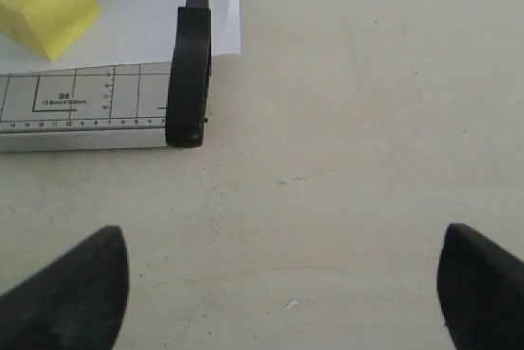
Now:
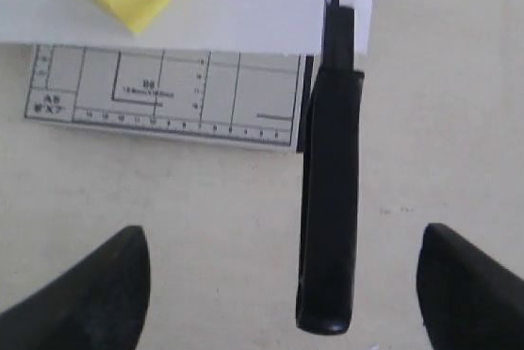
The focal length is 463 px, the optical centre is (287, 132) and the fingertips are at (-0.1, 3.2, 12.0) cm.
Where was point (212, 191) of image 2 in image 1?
[128, 188]
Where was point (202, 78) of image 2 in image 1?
[109, 86]
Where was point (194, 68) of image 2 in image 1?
[102, 79]
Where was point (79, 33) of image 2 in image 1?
[5, 65]
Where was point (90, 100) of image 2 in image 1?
[14, 114]
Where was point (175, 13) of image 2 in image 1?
[85, 43]
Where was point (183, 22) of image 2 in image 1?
[91, 48]
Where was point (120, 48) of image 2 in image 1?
[39, 72]
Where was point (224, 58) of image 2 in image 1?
[127, 68]
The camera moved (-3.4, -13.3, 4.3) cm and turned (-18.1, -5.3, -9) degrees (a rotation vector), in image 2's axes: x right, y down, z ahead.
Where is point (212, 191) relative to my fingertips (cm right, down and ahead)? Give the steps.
Same point in image 1: (128, 188)
Lens distortion: small
Corrected for the turn = (128, 188) rotated by (18.1, 5.3, 9) degrees = (177, 19)
Disparity in y = 19 - 191 = -172 px
Pixels from centre = 19 - 132 = -113 px
Depth = (focal length × move down - pixels from centre × move ahead) / disparity = (463 × (-13.3) - (-113) × 4.3) / (-172) = (-6157.9 - (-485.9)) / (-172) = -5672 / (-172) = 33.0 cm
Right of the camera = (x - centre x) × depth / focal length = (212 - 287) × 33.0 / 463 = -5.3 cm
Down from the camera = (y - centre y) × depth / focal length = (191 - 132) × 33.0 / 463 = 4.2 cm
Offset = (right, down, depth) - fingertips = (-5.3, 4.2, 33.0) - (-0.1, 3.2, 12.0) = (-5.2, 1.0, 21.0) cm
Between the fingers? no
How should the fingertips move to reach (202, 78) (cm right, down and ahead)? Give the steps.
Same point in image 1: (109, 86)
Lens distortion: small
Corrected for the turn = (109, 86) rotated by (18.1, 5.3, 9) degrees = (164, -94)
Disparity in y = -94 - 78 = -172 px
Pixels from centre = -94 - 132 = -226 px
Depth = (focal length × move down - pixels from centre × move ahead) / disparity = (463 × (-13.3) - (-226) × 4.3) / (-172) = (-6157.9 - (-971.8)) / (-172) = -5186.1 / (-172) = 30.2 cm
Right of the camera = (x - centre x) × depth / focal length = (202 - 287) × 30.2 / 463 = -5.5 cm
Down from the camera = (y - centre y) × depth / focal length = (78 - 132) × 30.2 / 463 = -3.5 cm
Offset = (right, down, depth) - fingertips = (-5.5, -3.5, 30.2) - (-0.1, 3.2, 12.0) = (-5.4, -6.7, 18.2) cm
Between the fingers? no
